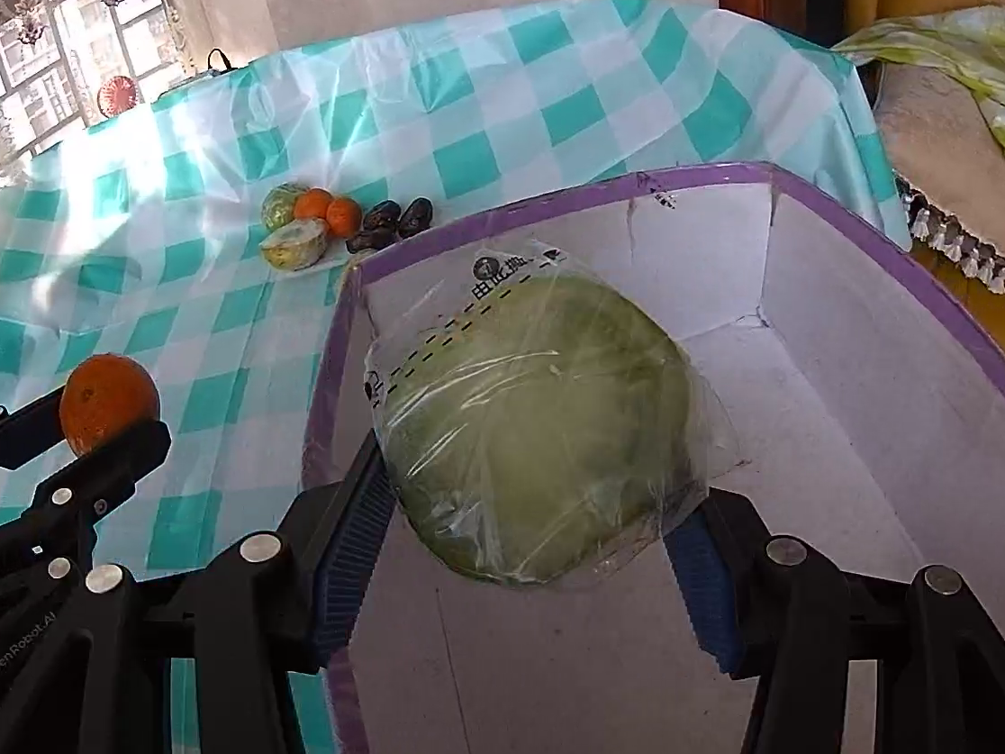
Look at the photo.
How wide is the plastic-wrapped green melon @ 535,429, for grasping purposes, in centimeters? Digits only. -> 5.9
Which is farther from the spot the photo was taken from, the plastic-wrapped green melon @ 535,429 or the plastic-wrapped green fruit @ 280,201? -> plastic-wrapped green fruit
